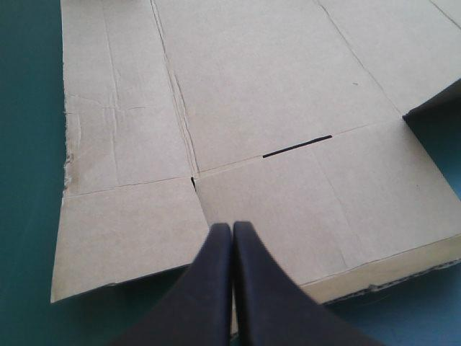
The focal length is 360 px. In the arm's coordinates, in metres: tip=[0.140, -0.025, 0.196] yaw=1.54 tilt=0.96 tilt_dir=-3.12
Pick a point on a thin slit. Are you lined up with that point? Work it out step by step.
Thin slit: at (297, 146)
Where the gripper would land if lowered straight down: (250, 319)
Error right in the image ~ 0.047 m
Error up in the image ~ 0.130 m
Image right, in the arm's axes = (cos(yaw), sin(yaw)) = (cos(1.54), sin(1.54)) = (0.031, 1.000)
Image up, in the arm's axes = (-sin(yaw), cos(yaw)) = (-1.000, 0.031)
Move = error right * image right + error up * image up = 0.047 * (0.031, 1.000) + 0.130 * (-1.000, 0.031) = (-0.129, 0.051) m
Target = tip + move = (0.140, -0.025) + (-0.129, 0.051) = (0.011, 0.026) m
Length of the move = sqrt((-0.129)**2 + 0.051**2) = 0.139 m
Lined up (within 0.02 m)? 0.139 >= 0.02, so no
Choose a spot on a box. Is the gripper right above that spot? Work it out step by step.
Box: at (274, 94)
Where the gripper would land if lowered straight down: (250, 319)
Error right in the image ~ 0.033 m
Error up in the image ~ 0.188 m
Image right, in the arm's axes = (cos(yaw), sin(yaw)) = (cos(1.54), sin(1.54)) = (0.031, 1.000)
Image up, in the arm's axes = (-sin(yaw), cos(yaw)) = (-1.000, 0.031)
Move = error right * image right + error up * image up = 0.033 * (0.031, 1.000) + 0.188 * (-1.000, 0.031) = (-0.187, 0.039) m
Target = tip + move = (0.140, -0.025) + (-0.187, 0.039) = (-0.047, 0.014) m
Length of the move = sqrt((-0.187)**2 + 0.039**2) = 0.191 m
Lined up (within 0.02 m)? 0.191 >= 0.02, so no
